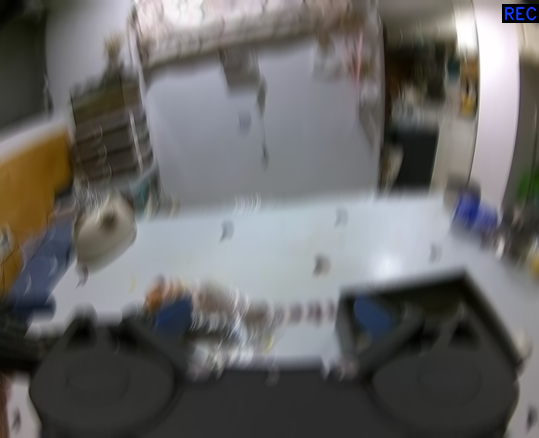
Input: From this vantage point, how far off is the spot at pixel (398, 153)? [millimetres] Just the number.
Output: 1199
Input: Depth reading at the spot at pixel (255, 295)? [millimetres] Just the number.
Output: 382
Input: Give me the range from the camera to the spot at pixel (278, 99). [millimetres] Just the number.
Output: 1017
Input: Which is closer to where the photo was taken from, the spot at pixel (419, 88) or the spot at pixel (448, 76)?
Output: spot at pixel (448, 76)
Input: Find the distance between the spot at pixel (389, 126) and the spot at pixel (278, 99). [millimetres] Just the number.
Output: 601
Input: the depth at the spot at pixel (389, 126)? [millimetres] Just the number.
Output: 1139
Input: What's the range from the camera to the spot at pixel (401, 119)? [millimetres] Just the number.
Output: 2488
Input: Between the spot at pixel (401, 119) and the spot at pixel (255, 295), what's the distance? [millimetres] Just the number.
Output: 2997
